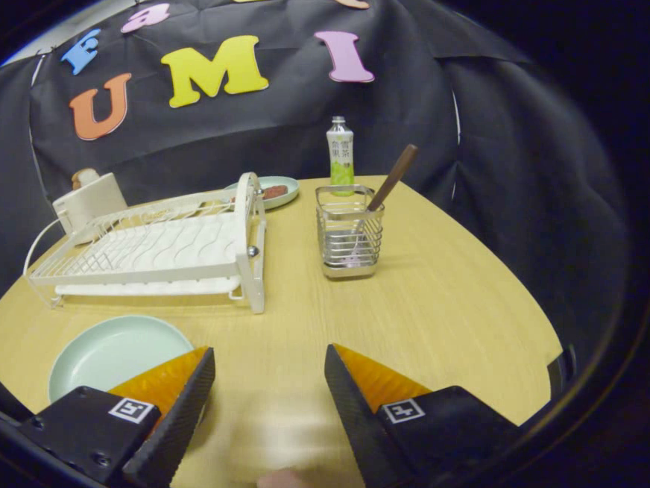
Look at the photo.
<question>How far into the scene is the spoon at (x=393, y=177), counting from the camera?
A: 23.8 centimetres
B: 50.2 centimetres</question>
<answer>A</answer>
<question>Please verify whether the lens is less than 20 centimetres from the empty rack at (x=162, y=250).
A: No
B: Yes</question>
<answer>A</answer>
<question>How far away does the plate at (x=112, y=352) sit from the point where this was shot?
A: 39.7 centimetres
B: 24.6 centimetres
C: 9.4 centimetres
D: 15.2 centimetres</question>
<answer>D</answer>
